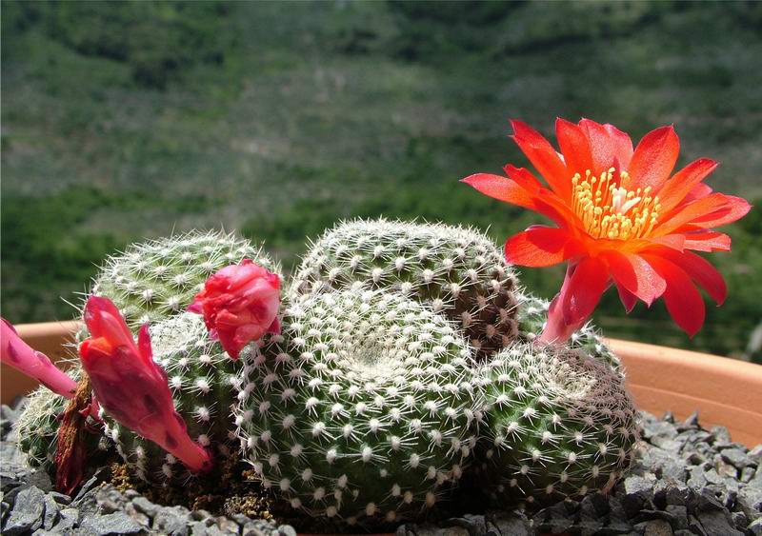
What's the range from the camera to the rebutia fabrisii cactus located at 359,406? Maybe 18.5 centimetres.
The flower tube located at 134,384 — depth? 17.8 centimetres, roughly.
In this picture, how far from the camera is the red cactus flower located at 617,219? 19.8 centimetres or so.
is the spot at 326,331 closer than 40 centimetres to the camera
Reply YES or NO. YES
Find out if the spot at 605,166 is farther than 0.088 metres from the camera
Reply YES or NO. YES
